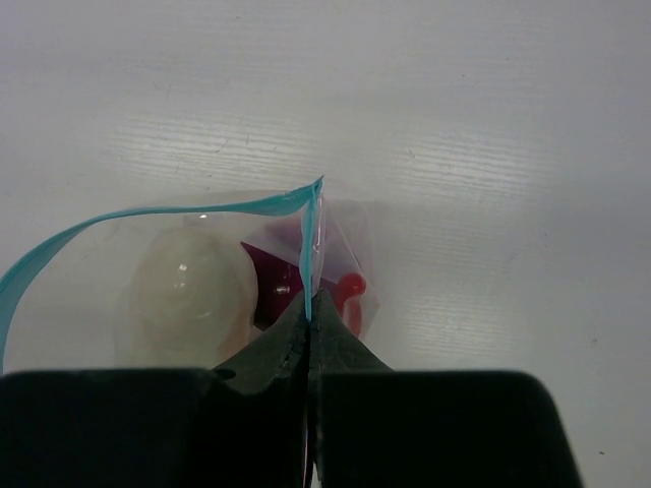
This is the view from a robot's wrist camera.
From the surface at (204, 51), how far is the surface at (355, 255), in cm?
16.4 centimeters.

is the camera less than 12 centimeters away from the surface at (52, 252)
No.

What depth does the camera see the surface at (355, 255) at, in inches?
10.7 inches.

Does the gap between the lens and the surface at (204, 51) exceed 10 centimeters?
Yes.

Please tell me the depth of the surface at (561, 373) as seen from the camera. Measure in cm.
27.6 centimeters.

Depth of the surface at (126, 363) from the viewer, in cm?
28.8 centimeters.

